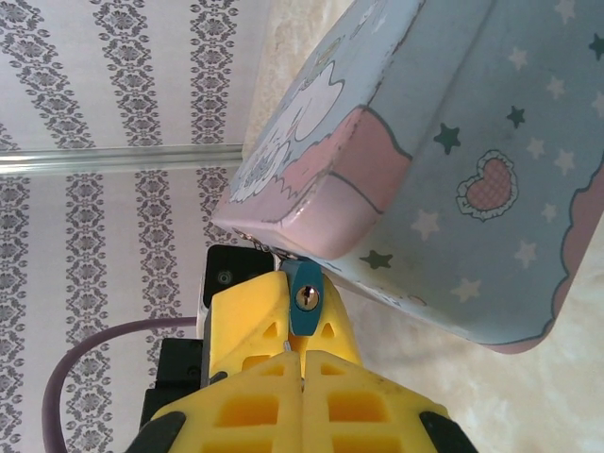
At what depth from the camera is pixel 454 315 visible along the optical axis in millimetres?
87

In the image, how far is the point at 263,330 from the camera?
0.123 metres

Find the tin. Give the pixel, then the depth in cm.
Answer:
(473, 141), 8.4 cm

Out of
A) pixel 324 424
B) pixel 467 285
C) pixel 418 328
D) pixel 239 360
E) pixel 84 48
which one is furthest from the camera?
pixel 84 48

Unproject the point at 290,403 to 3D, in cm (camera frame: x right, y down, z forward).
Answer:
(-0.2, 3.1, 6.7)

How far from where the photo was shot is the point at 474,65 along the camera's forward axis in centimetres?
8.3

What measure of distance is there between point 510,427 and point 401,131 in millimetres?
192

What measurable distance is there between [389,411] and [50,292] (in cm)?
79.8

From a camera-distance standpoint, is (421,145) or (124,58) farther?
(124,58)

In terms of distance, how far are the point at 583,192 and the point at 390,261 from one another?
56 millimetres

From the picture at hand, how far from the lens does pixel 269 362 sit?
0.273 feet

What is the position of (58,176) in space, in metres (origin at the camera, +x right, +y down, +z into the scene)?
(-0.512, -0.115, 0.774)

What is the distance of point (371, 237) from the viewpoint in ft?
0.257

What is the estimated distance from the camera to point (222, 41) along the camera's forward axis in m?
0.604

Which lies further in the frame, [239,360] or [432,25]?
[239,360]

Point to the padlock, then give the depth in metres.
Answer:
(304,308), 0.125 metres

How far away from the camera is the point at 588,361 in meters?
0.152

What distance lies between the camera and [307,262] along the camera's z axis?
0.128 m

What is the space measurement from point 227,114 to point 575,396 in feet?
2.441
